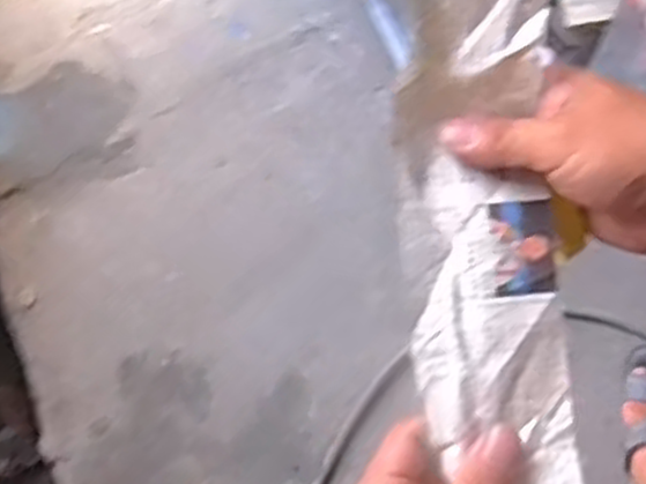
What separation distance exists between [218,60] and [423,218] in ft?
4.104

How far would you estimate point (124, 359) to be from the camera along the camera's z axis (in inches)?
59.19

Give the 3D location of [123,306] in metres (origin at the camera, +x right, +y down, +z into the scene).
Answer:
(-0.309, 0.102, 1.517)

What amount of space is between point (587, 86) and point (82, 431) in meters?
1.246

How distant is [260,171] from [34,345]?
451mm

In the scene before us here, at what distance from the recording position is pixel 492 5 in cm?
38.6

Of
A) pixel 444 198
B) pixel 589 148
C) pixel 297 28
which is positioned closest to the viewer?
pixel 589 148

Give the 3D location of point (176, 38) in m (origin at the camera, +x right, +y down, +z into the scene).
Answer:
(-0.248, -0.358, 1.631)

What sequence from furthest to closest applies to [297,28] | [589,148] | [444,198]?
[297,28]
[444,198]
[589,148]

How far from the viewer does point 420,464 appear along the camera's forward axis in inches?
15.44

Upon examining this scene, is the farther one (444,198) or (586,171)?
(444,198)

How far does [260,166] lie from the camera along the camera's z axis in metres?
1.508

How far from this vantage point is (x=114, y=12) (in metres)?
1.656

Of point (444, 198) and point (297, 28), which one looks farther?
point (297, 28)

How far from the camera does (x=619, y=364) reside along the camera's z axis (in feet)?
4.230

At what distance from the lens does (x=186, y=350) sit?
4.823ft

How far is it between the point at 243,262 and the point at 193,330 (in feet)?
0.433

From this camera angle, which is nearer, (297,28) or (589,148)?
(589,148)

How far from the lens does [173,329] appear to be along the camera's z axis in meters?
1.489

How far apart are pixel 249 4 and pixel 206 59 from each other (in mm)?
125

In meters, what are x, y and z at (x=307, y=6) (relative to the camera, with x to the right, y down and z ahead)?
(-0.021, -0.411, 1.571)

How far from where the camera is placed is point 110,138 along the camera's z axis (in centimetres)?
160.9

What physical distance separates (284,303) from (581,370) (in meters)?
0.478
